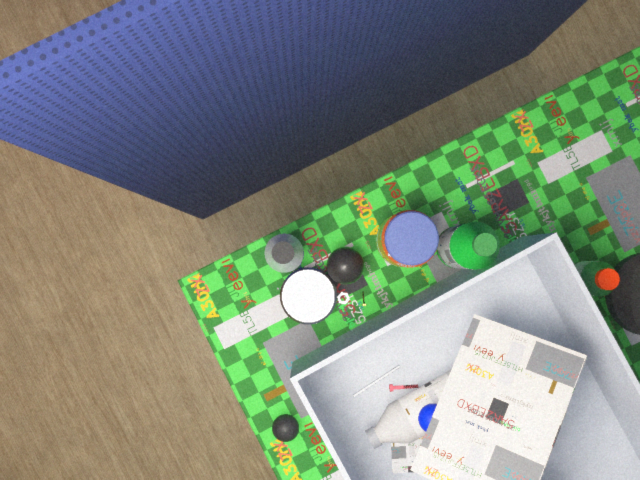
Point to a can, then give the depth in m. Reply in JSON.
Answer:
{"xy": [308, 295], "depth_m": 1.163}

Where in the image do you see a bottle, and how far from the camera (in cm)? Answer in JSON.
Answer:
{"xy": [597, 277], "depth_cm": 110.0}

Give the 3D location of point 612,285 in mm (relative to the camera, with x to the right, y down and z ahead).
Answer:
(409, 64, 1097)

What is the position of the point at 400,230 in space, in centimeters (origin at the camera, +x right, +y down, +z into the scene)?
(11.2, -1.3, 109.0)

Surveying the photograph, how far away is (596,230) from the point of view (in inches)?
47.55

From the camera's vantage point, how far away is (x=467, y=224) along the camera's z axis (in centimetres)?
106.7

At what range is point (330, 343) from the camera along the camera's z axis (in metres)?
1.167

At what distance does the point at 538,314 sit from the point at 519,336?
0.145 meters

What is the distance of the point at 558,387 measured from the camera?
1.032 meters

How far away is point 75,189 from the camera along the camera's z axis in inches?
83.13

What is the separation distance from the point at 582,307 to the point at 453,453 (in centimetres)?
26.5

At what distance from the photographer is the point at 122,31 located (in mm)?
618

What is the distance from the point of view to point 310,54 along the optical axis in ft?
3.198

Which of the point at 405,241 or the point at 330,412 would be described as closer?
the point at 405,241

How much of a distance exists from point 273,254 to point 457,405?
324mm

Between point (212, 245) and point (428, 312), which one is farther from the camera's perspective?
point (212, 245)

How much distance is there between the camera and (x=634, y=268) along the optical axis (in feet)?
3.845

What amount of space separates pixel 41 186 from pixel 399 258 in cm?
134.5

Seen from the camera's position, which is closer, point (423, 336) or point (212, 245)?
point (423, 336)
